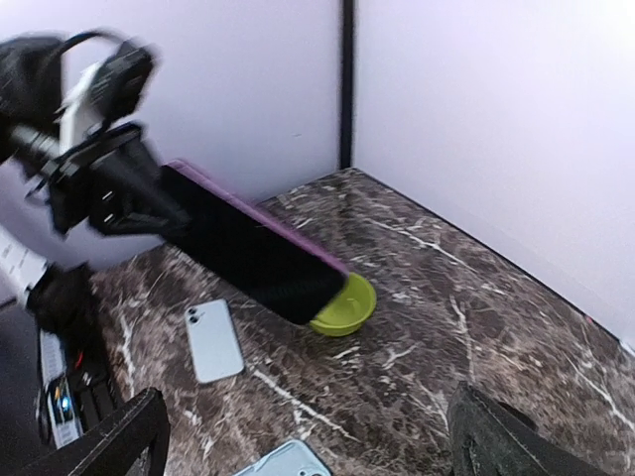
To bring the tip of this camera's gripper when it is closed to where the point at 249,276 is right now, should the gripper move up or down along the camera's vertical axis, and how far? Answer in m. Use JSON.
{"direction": "up", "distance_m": 0.026}

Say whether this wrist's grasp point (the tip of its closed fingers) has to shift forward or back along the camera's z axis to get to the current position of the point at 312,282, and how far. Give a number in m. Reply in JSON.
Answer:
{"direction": "forward", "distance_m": 0.133}

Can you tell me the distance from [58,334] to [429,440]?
1.796 ft

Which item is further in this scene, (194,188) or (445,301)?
(445,301)

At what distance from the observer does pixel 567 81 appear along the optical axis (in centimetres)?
40.2

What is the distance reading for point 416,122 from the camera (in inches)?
27.83

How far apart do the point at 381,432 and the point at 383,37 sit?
0.771m

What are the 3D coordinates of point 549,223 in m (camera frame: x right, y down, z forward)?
(0.451, -0.029, 0.529)

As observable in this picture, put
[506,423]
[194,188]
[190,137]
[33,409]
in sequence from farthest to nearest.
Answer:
1. [190,137]
2. [33,409]
3. [194,188]
4. [506,423]

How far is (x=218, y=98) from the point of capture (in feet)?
2.126

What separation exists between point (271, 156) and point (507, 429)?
2.606ft

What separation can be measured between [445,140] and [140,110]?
0.618 meters

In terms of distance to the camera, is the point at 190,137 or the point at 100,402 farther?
the point at 190,137

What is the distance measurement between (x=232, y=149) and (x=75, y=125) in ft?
1.821

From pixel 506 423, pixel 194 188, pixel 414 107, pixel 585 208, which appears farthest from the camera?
pixel 414 107

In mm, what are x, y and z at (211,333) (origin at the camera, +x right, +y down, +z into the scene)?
(-149, 146, 497)

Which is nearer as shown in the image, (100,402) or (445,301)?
(100,402)

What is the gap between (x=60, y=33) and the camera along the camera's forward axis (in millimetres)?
395

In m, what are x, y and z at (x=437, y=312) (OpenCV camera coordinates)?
(0.212, 0.122, 0.525)

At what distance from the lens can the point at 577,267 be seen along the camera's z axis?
0.499 meters

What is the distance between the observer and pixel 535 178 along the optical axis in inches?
20.63

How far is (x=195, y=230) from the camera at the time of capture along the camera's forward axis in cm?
22.7

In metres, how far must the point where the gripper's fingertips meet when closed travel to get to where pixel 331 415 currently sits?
0.356

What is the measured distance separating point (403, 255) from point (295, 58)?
0.498m

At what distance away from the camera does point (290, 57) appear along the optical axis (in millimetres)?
695

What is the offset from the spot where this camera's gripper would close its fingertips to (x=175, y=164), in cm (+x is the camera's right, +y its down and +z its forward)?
(-8.9, -10.2, 11.7)

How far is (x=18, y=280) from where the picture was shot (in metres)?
0.350
